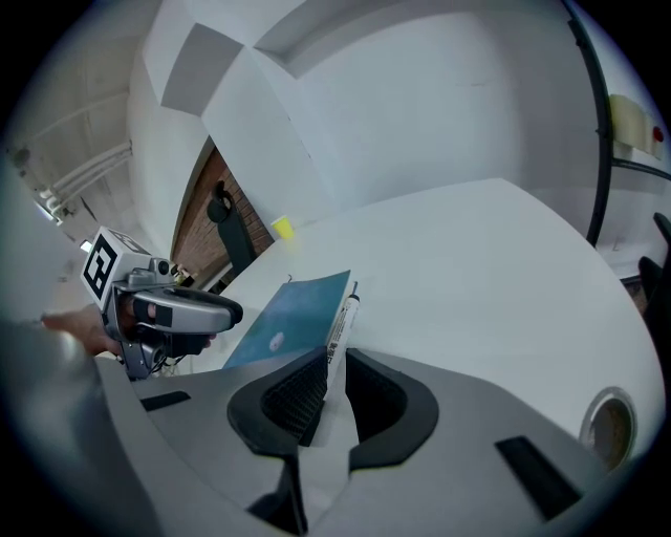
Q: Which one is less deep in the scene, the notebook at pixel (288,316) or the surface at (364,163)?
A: Going with the notebook at pixel (288,316).
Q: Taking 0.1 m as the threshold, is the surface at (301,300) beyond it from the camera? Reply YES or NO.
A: YES
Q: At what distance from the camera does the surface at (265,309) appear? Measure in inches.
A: Around 10 in.
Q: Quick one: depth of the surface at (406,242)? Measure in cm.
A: I'd say 23 cm.
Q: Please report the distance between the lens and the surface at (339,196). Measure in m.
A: Maybe 0.55 m.
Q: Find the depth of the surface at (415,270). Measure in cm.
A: The depth is 18 cm.
